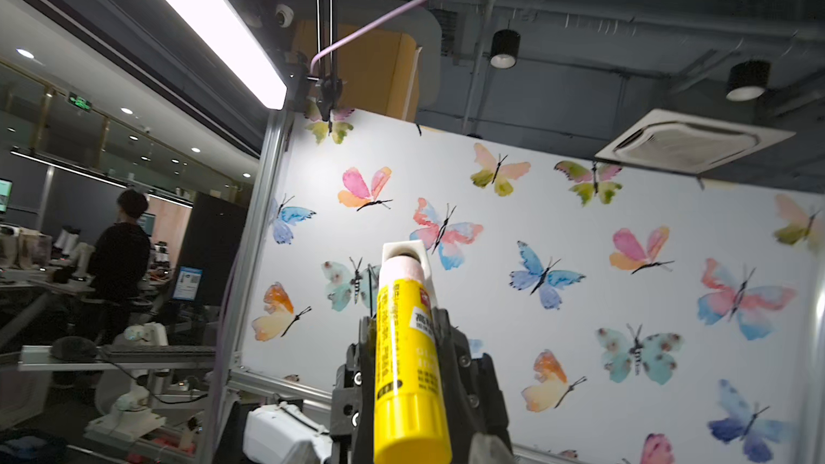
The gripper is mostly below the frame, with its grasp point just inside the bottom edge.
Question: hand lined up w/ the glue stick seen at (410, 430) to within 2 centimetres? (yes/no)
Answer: yes

